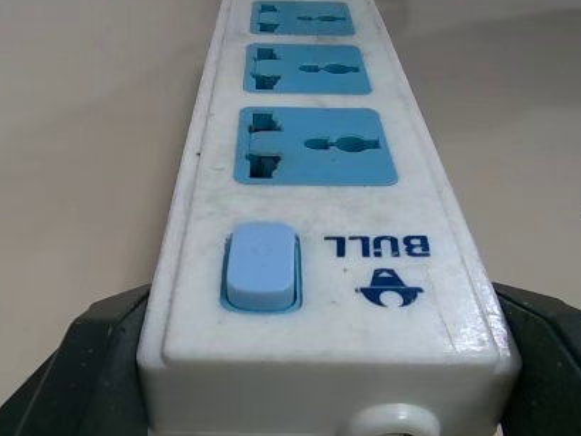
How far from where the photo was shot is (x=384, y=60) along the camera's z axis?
16.3 centimetres

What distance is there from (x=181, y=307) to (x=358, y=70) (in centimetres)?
9.6

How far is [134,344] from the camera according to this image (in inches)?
3.26

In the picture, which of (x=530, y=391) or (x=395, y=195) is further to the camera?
(x=395, y=195)

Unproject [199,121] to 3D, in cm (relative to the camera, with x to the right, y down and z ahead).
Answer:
(-2.2, -2.3, 13.4)

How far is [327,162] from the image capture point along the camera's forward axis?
0.388 ft

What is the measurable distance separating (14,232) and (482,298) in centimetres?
12.0

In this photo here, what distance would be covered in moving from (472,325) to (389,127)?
0.060 metres

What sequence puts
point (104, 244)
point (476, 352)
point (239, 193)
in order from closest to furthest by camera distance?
point (476, 352), point (239, 193), point (104, 244)

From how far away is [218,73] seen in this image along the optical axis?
155 mm

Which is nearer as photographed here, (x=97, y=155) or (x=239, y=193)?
(x=239, y=193)

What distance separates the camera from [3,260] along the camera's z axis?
5.48 inches

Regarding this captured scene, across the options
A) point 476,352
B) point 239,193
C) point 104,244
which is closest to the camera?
point 476,352

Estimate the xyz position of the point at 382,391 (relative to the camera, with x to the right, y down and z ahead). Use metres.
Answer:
(0.014, 0.026, 0.083)

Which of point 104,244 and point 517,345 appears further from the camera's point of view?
point 104,244

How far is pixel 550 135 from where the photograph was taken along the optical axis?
0.626ft

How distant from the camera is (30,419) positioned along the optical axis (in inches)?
2.44

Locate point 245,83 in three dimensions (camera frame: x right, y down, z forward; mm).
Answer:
(-12, -35, 149)

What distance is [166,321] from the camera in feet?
0.274

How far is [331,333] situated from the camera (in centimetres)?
8.2

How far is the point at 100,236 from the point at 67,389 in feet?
0.287
